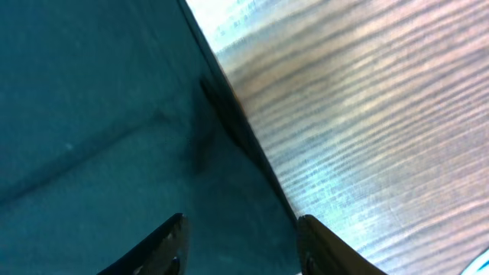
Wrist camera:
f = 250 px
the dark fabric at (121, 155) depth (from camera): 15 cm
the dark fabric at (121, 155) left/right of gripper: left
